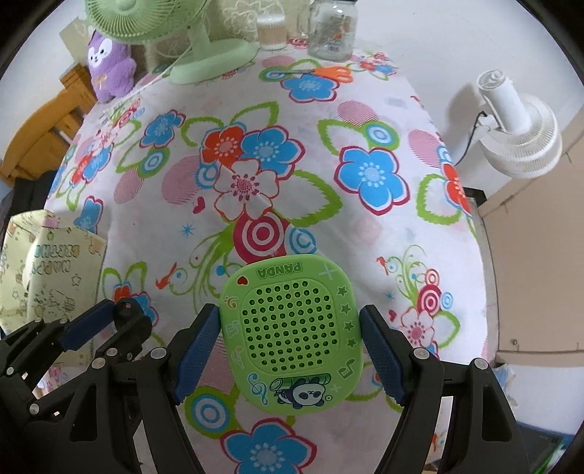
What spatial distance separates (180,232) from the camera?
0.664 ft

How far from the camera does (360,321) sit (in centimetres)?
10.9

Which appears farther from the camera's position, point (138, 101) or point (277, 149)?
point (138, 101)

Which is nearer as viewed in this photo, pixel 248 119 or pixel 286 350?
pixel 286 350

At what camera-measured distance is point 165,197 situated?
0.706 ft

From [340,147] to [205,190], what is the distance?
152 millimetres

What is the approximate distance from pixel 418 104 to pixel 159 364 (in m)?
0.406

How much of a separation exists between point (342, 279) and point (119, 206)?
27.0 cm

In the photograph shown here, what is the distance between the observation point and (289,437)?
145 millimetres

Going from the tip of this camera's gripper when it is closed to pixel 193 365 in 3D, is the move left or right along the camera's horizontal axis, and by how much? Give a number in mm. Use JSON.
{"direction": "left", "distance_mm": 40}

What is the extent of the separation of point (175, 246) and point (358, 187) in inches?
7.40

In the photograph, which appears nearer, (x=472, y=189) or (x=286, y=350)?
(x=286, y=350)

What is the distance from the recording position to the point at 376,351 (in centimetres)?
8.8

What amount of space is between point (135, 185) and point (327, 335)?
0.885ft

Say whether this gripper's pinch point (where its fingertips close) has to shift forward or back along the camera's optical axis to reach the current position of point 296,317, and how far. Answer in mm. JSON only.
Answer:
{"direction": "back", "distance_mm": 18}

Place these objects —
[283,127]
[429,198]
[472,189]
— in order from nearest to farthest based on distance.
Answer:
[429,198] < [283,127] < [472,189]

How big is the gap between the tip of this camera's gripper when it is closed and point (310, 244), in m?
0.078

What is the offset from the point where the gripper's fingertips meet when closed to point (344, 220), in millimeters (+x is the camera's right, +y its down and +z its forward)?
(48, -63, 70)

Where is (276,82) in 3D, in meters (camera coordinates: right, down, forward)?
(-0.020, -0.250, 0.266)

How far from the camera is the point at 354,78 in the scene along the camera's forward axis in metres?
0.267

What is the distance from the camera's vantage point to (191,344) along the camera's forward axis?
3.09 inches

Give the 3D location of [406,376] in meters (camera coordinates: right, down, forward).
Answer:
(0.041, 0.044, 0.062)

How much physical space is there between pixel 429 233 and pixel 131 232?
1.036 ft

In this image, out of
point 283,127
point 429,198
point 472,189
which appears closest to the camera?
point 429,198

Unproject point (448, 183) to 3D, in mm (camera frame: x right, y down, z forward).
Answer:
(186, -78, 208)

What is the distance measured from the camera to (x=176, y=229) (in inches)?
8.01

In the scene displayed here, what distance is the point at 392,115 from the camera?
24.0cm
